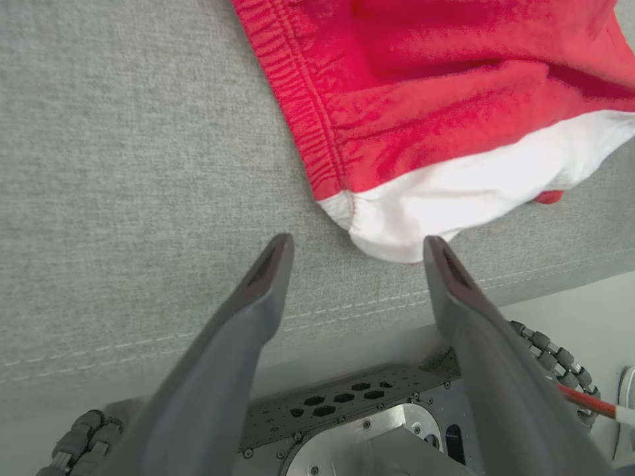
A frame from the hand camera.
Relative to the camera, is point (102, 377) nearer than point (622, 361)? Return a boolean. Answer: true
What is the direct line distance between point (401, 135) and point (102, 377)? Answer in centimeters. Answer: approx. 14.3 centimetres
distance from point (389, 301) to point (420, 69)? Answer in centimeters. Answer: approx. 10.4 centimetres
How far does the camera sit from point (401, 135)? Answer in centimeters. Answer: approx. 12.9 centimetres
Please report the distance between the lens and point (389, 301). Answer in centimeters. Answer: approx. 15.6 centimetres
Work out which of point (88, 329) and point (542, 108) is closer to the camera. Answer: point (88, 329)
Estimate depth: point (420, 69). Answer in centimeters. Answer: approx. 12.5 centimetres
